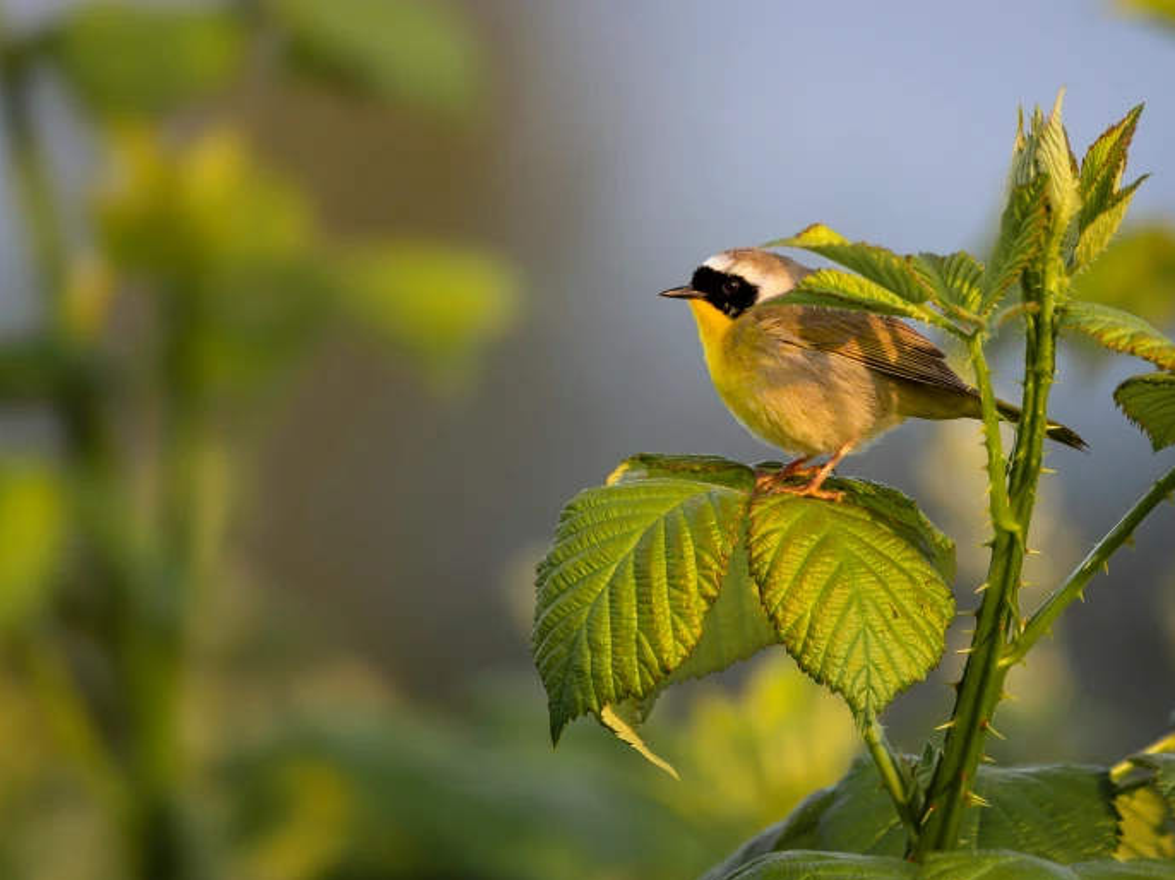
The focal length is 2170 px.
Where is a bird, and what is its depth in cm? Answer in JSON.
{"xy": [817, 368], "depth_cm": 54.3}
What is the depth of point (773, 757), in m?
0.759
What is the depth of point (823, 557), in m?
0.364
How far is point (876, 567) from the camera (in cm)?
36.6
